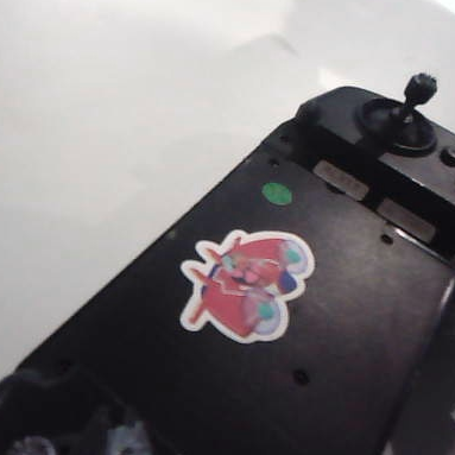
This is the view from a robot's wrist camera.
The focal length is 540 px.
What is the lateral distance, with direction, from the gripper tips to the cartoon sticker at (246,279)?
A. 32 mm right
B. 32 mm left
A
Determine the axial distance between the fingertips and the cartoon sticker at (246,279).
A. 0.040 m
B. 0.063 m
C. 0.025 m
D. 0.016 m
B
